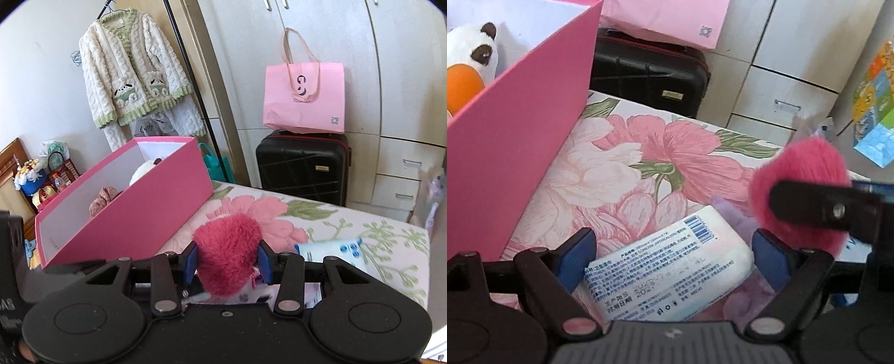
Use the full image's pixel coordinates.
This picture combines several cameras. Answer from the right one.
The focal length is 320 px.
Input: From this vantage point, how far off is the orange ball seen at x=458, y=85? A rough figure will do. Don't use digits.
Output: seven inches
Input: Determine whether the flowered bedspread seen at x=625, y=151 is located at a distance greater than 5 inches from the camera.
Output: yep
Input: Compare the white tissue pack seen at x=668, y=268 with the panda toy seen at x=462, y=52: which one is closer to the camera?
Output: the white tissue pack
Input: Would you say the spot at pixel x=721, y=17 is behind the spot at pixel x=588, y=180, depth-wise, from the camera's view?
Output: yep
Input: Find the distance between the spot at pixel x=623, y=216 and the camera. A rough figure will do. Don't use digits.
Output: nine inches
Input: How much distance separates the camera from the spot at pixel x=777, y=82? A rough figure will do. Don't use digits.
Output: thirty-seven inches
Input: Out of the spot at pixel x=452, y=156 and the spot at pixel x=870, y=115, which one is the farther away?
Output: the spot at pixel x=870, y=115
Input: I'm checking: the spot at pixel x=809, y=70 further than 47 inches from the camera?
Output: nope
